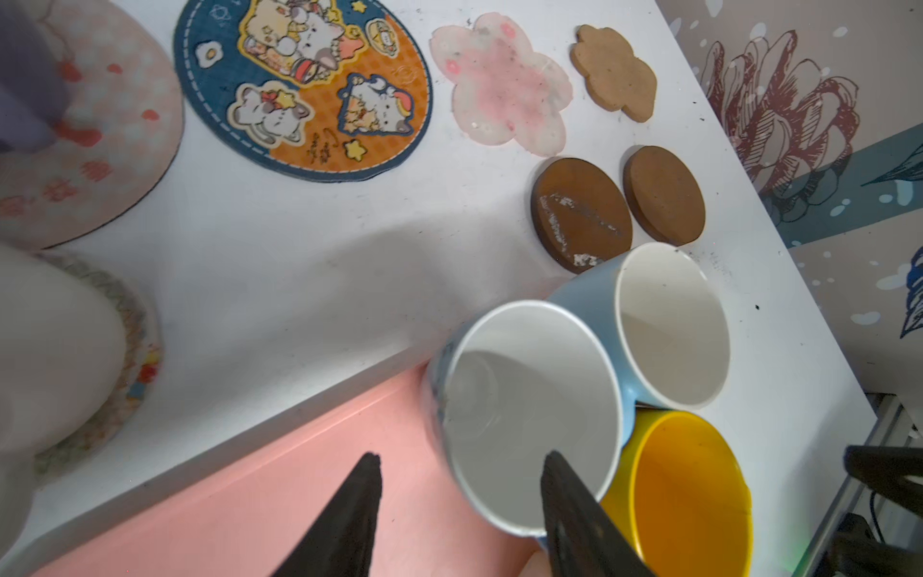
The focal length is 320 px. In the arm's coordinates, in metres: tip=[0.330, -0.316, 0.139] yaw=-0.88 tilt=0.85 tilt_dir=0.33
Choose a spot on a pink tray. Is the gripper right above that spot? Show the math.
Pink tray: at (229, 525)
Spot straight below the gripper: (388, 427)
Offset right in the image ~ -0.078 m
Offset up in the image ~ -0.042 m
Image right, in the arm's axes = (cos(yaw), sin(yaw)) = (cos(-0.88), sin(-0.88)) = (0.637, -0.771)
Image up, in the arm's axes = (-sin(yaw), cos(yaw)) = (0.771, 0.637)
Move = offset right * image right + offset up * image up = -0.078 * (0.637, -0.771) + (-0.042) * (0.771, 0.637) = (-0.082, 0.033) m
Target = tip + move = (0.330, -0.316) + (-0.082, 0.033) = (0.248, -0.283) m
Distance to move = sqrt((-0.082)**2 + 0.033**2) = 0.088 m
Lined up (within 0.02 m)? 0.088 >= 0.02, so no
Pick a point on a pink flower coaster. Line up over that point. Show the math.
Pink flower coaster: at (511, 94)
Spot straight below the gripper: (388, 427)
Offset right in the image ~ 0.100 m
Offset up in the image ~ 0.278 m
Image right, in the arm's axes = (cos(yaw), sin(yaw)) = (cos(-0.88), sin(-0.88)) = (0.637, -0.771)
Image up, in the arm's axes = (-sin(yaw), cos(yaw)) = (0.771, 0.637)
Move = offset right * image right + offset up * image up = 0.100 * (0.637, -0.771) + 0.278 * (0.771, 0.637) = (0.278, 0.100) m
Target = tip + move = (0.330, -0.316) + (0.278, 0.100) = (0.608, -0.216) m
Distance to move = sqrt(0.278**2 + 0.100**2) = 0.295 m
Lined up before the move (within 0.02 m)? 0.295 >= 0.02, so no
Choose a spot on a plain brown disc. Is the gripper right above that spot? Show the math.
Plain brown disc: at (581, 217)
Spot straight below the gripper: (388, 427)
Offset right in the image ~ 0.164 m
Offset up in the image ~ 0.162 m
Image right, in the arm's axes = (cos(yaw), sin(yaw)) = (cos(-0.88), sin(-0.88)) = (0.637, -0.771)
Image up, in the arm's axes = (-sin(yaw), cos(yaw)) = (0.771, 0.637)
Move = offset right * image right + offset up * image up = 0.164 * (0.637, -0.771) + 0.162 * (0.771, 0.637) = (0.229, -0.023) m
Target = tip + move = (0.330, -0.316) + (0.229, -0.023) = (0.559, -0.339) m
Distance to move = sqrt(0.229**2 + (-0.023)**2) = 0.230 m
Lined up (within 0.02 m)? 0.230 >= 0.02, so no
